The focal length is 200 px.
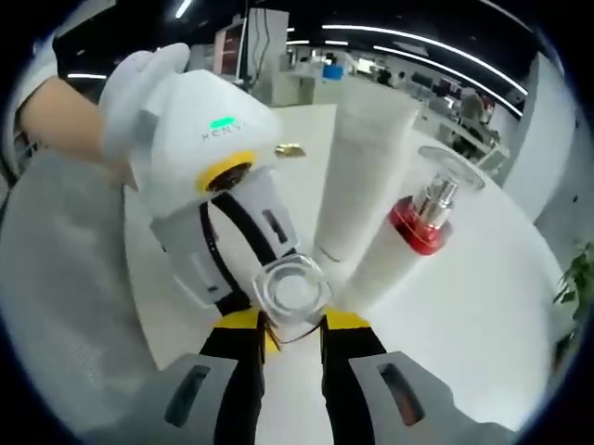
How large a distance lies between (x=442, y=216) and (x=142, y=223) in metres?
0.356

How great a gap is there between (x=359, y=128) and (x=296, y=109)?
2.383 ft

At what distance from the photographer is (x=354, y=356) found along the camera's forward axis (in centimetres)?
6.1

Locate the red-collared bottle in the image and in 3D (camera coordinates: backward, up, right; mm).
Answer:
(422, 222), at (-91, 0, 70)

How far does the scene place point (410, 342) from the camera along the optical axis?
15.6 cm

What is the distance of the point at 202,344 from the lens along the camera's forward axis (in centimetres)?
14.8

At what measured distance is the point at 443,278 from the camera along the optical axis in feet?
0.700

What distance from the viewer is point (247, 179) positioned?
0.127m

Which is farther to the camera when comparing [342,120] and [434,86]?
[434,86]

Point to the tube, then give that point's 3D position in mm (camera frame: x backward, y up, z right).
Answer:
[367,167], at (-120, 37, 48)

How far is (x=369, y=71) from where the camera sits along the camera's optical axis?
3211mm

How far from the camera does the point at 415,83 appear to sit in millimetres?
2801

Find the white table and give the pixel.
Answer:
(465, 315)

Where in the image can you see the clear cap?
(293, 290)

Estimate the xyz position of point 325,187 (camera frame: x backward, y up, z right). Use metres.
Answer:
(-0.166, 0.031, 0.027)

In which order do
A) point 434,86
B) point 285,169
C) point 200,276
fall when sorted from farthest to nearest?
point 434,86 → point 285,169 → point 200,276

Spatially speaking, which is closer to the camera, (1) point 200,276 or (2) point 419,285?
(1) point 200,276

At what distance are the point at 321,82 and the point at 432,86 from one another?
262.2cm

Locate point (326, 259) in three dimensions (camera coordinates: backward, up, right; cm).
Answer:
(-19.9, -3.7, 3.3)

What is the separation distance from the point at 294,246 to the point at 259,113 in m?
0.097

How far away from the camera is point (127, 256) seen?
0.658 ft
